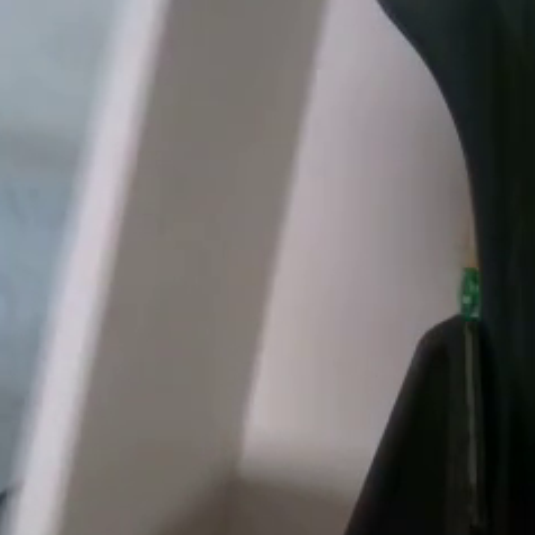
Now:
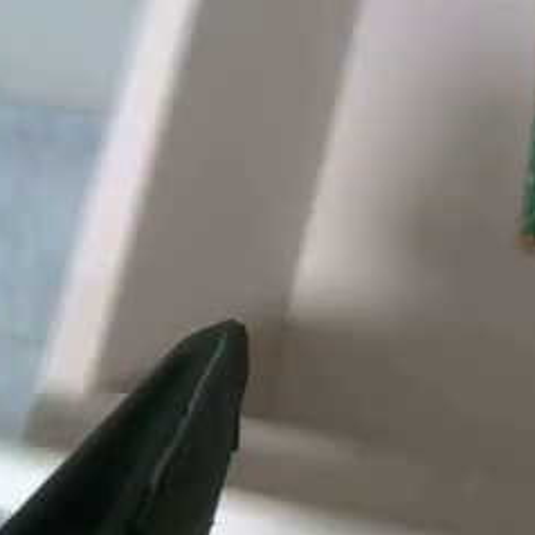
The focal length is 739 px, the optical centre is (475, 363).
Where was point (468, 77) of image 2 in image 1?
[399, 231]
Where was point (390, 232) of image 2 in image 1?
[329, 387]
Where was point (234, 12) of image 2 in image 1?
[148, 255]
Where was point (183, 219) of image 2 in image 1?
[112, 457]
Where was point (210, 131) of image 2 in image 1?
[132, 370]
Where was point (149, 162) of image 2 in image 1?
[71, 430]
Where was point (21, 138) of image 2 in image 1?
[9, 198]
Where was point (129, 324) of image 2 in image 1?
out of view
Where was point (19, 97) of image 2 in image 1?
out of view
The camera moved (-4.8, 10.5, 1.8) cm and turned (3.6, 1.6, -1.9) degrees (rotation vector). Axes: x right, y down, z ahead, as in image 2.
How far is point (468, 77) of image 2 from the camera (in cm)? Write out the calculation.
Same point in image 1: (399, 231)
Lens distortion: small
With the camera's turn undone = (399, 231) rotated by (-3.6, -1.6, 1.9) degrees = (383, 275)
Disparity in y = 275 - 77 = 198 px
Pixels from centre = 275 - 363 = -88 px
Depth = (focal length * move down - pixels from centre * move ahead) / disparity = (739 * 10.5 - (-88) * 1.8) / 198 = (7759.5 - (-158.4)) / 198 = 7917.9 / 198 = 40.0 cm
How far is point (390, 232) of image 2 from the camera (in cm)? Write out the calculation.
Same point in image 1: (329, 387)
Lens distortion: small
With the camera's turn undone = (329, 387) rotated by (-3.6, -1.6, 1.9) degrees = (305, 429)
Disparity in y = 429 - 232 = 197 px
Pixels from centre = 429 - 363 = 66 px
Depth = (focal length * move down - pixels from centre * move ahead) / disparity = (739 * 10.5 - 66 * 1.8) / 197 = (7759.5 - 118.8) / 197 = 7640.7 / 197 = 38.8 cm
